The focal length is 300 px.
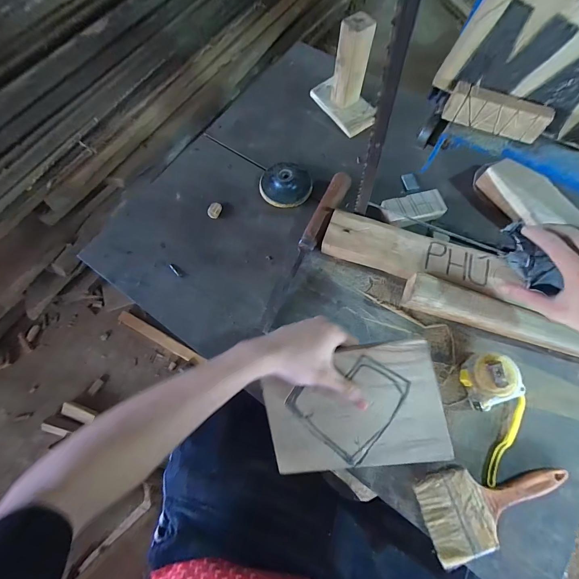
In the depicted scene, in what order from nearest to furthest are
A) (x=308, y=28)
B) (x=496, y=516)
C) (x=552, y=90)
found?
(x=552, y=90) < (x=496, y=516) < (x=308, y=28)

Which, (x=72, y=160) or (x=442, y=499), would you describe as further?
(x=72, y=160)

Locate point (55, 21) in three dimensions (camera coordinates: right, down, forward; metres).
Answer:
(-0.723, -0.830, 0.909)

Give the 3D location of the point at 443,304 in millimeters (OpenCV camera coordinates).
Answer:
(213, 20, 418)

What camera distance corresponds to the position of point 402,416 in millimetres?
361

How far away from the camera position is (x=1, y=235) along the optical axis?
100.0 cm

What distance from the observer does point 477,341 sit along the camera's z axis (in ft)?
1.46

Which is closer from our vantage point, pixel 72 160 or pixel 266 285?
pixel 266 285

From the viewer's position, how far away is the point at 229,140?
0.56m

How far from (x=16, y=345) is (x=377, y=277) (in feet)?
4.51

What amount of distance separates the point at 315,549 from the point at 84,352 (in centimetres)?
118.3

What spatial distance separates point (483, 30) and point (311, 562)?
0.56 meters

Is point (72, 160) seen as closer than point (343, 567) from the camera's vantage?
No

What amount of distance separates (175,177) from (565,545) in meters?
0.75

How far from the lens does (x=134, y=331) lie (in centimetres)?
115.3

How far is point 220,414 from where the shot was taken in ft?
1.51

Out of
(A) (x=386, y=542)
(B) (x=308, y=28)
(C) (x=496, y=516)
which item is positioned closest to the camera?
(C) (x=496, y=516)

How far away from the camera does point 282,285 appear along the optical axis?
1.541 feet

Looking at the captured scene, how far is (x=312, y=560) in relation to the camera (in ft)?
1.25

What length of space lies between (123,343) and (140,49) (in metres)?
1.09

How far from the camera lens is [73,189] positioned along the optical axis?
41.00 inches

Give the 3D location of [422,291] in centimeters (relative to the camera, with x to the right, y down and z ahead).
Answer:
(18.5, 0.2, 42.1)

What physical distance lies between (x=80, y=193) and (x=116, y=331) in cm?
52.5
